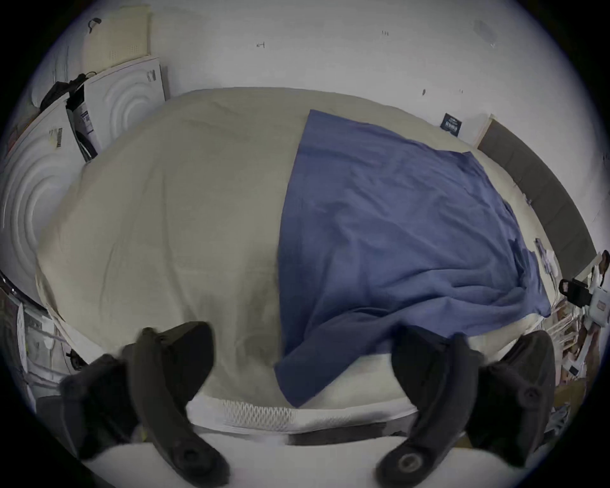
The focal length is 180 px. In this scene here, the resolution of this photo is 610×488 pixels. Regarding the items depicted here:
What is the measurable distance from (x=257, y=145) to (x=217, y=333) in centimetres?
26.4

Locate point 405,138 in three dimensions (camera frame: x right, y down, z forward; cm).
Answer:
(25.3, -26.9, 35.8)

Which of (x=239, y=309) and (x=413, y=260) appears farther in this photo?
(x=413, y=260)

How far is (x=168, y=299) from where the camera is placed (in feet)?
0.390

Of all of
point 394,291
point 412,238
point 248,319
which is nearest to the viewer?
point 248,319

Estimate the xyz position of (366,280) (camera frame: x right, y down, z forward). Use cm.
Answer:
(5.7, 3.3, 15.9)

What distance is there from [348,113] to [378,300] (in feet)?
1.696

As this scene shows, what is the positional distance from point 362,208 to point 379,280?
8.1 cm

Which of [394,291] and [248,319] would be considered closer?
[248,319]

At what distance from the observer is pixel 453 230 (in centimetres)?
20.6

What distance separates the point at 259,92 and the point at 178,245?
72.4cm

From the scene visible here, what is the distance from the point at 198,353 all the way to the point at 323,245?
0.127 meters

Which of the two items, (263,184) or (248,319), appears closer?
(248,319)

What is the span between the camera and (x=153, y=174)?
20.4 centimetres

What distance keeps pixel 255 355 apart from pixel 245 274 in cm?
6.5

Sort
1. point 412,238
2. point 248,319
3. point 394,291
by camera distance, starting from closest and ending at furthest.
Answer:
point 248,319
point 394,291
point 412,238

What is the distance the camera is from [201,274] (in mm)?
135

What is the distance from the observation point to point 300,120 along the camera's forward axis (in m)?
0.334

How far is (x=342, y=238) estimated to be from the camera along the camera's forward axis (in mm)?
166

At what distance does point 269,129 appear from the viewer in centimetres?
29.1

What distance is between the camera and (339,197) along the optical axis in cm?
19.8

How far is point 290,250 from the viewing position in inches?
6.16

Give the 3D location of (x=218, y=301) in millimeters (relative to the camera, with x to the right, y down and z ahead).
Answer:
(-68, 44, 126)
